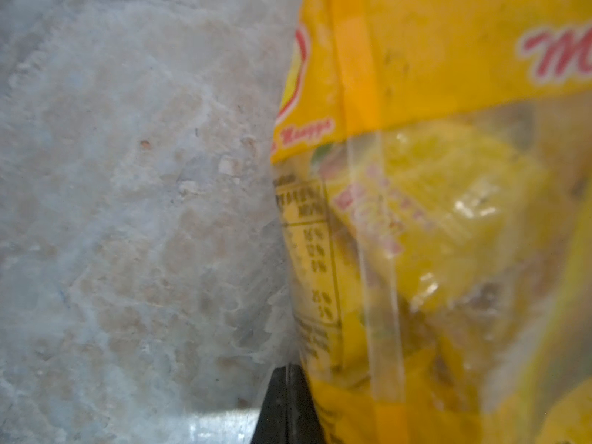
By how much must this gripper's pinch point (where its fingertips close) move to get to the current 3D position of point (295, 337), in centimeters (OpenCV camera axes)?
(0.5, -1.2, 0.8)

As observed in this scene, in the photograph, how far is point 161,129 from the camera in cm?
9.4

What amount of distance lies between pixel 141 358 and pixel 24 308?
4.6 cm

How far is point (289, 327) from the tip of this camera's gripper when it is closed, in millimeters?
18

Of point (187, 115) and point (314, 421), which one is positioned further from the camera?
point (187, 115)

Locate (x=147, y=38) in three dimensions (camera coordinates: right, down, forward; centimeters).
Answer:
(-5.5, -6.3, 9.4)

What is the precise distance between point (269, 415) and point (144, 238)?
0.072m

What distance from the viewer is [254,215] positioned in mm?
98

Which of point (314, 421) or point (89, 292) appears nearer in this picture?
point (314, 421)

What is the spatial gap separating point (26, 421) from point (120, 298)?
58 millimetres

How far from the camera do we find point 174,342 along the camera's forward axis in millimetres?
94

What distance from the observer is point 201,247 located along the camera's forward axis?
0.095 metres

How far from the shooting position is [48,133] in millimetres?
89

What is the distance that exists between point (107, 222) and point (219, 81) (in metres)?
0.065

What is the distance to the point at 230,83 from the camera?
0.320 ft

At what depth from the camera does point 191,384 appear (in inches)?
3.70

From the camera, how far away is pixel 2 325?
8.6 centimetres

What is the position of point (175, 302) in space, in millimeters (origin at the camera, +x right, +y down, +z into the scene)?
(-47, 29, 94)

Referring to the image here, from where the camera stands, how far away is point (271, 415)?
6.6cm

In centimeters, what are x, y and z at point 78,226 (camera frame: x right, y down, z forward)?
(-8.1, 0.1, 9.0)

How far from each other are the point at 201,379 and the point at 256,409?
0.084 ft

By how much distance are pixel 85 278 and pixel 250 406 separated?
0.263 ft
